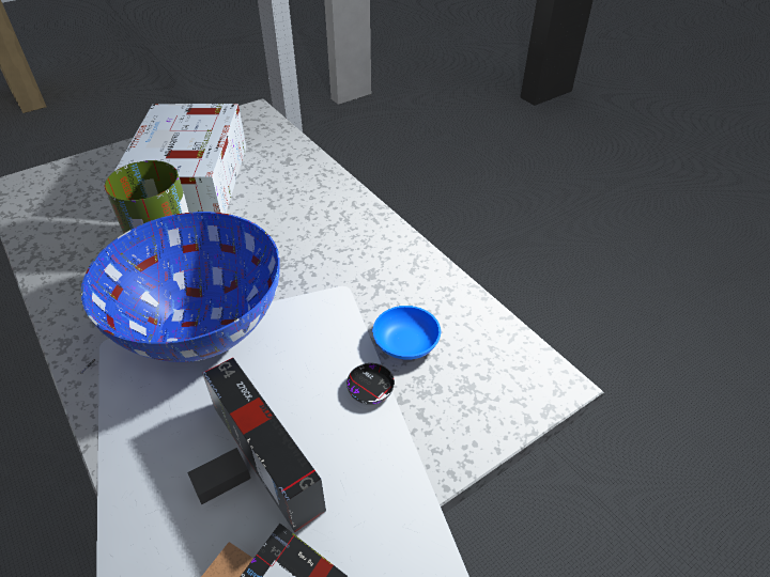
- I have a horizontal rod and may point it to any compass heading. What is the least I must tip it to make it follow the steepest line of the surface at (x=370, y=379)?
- roughly 0 deg
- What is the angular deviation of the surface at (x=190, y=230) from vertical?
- roughly 18 deg
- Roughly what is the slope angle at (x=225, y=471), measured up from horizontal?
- roughly 0 deg
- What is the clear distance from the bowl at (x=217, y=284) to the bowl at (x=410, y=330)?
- roughly 13.4 cm
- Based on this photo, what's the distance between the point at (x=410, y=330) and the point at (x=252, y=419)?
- roughly 26.2 cm
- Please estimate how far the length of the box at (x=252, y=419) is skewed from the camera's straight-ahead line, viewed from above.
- roughly 37 deg
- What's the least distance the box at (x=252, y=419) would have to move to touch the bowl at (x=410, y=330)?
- roughly 16.8 cm
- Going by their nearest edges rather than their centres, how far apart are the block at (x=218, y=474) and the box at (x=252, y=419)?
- roughly 0.5 cm
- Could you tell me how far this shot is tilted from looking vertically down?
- roughly 45 deg
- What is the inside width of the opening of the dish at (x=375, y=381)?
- roughly 5.7 cm
